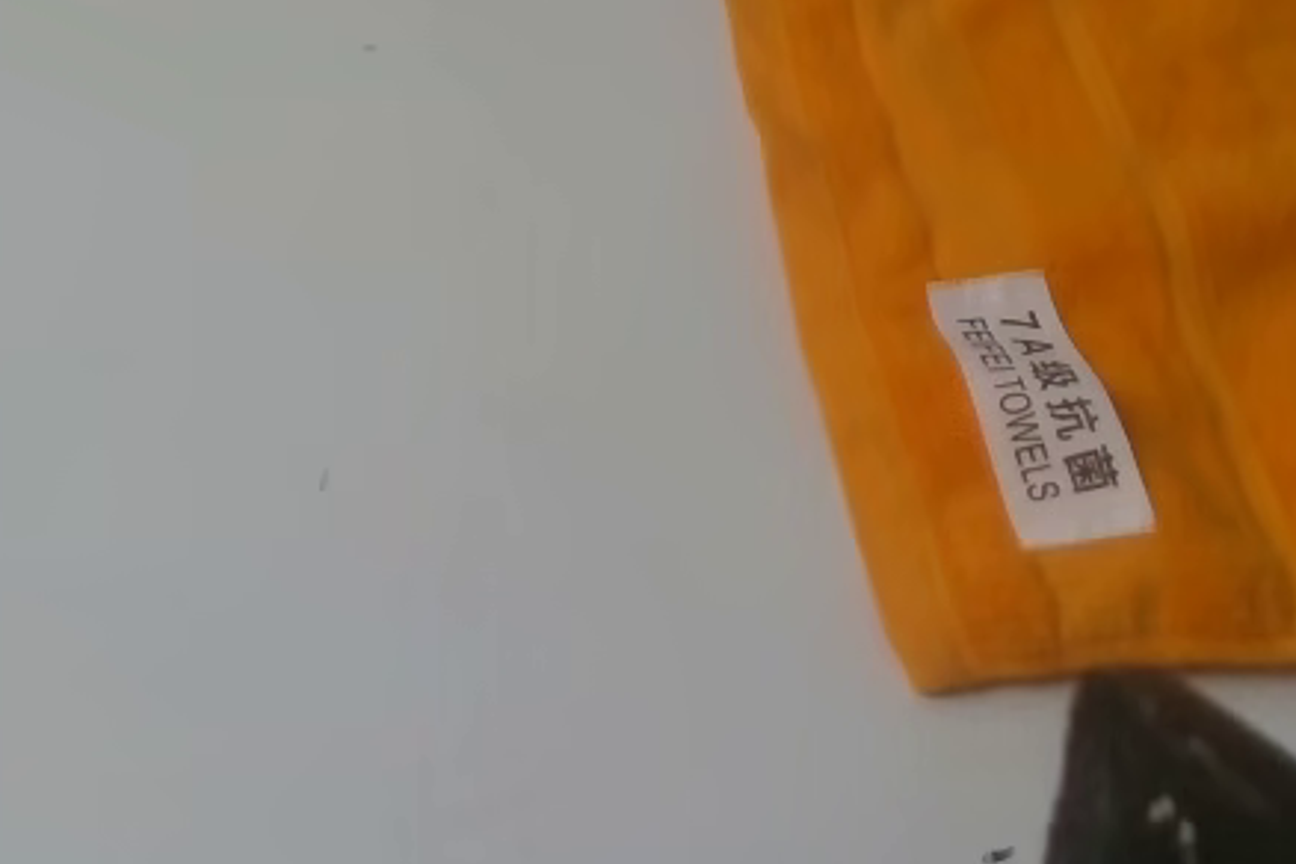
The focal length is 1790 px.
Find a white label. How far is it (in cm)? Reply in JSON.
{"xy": [1069, 477], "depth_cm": 42.8}
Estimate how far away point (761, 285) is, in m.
0.489
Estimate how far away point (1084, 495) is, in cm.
42.5
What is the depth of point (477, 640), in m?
0.426
